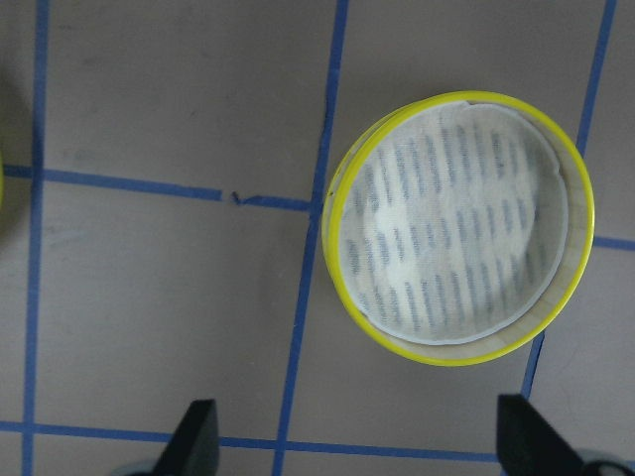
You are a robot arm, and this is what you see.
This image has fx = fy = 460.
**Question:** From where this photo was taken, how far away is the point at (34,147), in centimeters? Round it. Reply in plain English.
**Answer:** The range from the camera to the point at (34,147) is 38 centimeters.

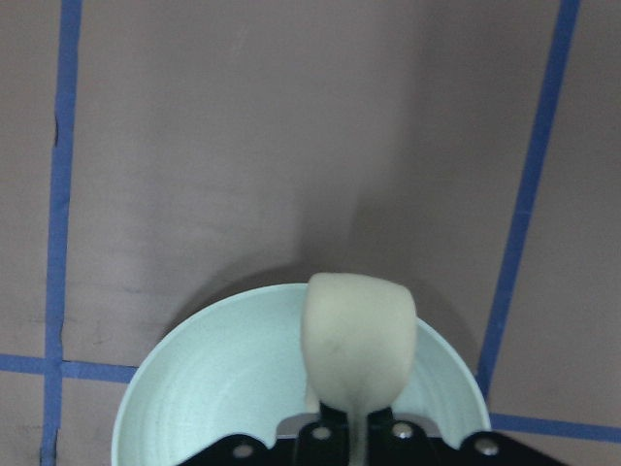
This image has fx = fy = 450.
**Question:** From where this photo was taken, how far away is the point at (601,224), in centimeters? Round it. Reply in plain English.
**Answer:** The range from the camera to the point at (601,224) is 24 centimeters.

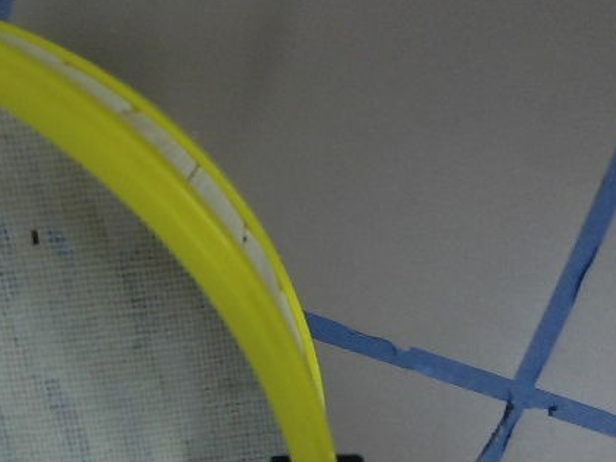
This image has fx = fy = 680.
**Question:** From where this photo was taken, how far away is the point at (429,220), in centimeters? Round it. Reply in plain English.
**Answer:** The range from the camera to the point at (429,220) is 26 centimeters.

